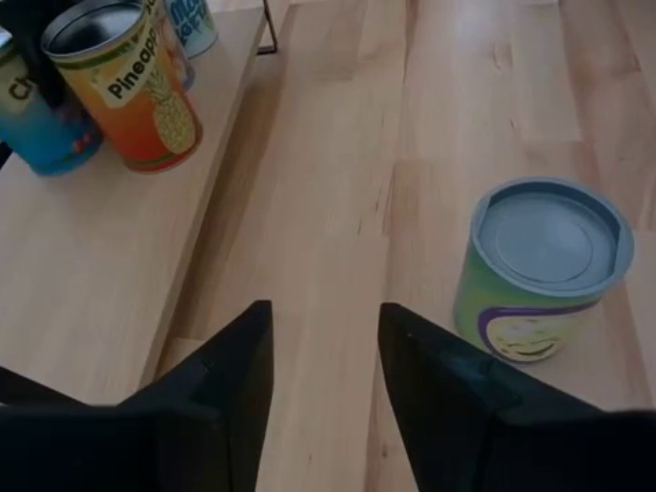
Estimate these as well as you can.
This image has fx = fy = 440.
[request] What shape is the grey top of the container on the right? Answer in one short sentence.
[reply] The grey top is round.
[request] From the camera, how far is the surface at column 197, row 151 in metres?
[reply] approx. 0.327 meters
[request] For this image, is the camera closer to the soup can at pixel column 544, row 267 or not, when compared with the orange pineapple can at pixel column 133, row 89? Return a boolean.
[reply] true
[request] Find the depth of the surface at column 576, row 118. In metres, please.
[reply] approx. 0.355 meters
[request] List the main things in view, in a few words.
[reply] Cans, raised wooden board, wooden surface, black gripper fingers
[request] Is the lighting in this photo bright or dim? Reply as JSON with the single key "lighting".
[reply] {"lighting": "dim"}
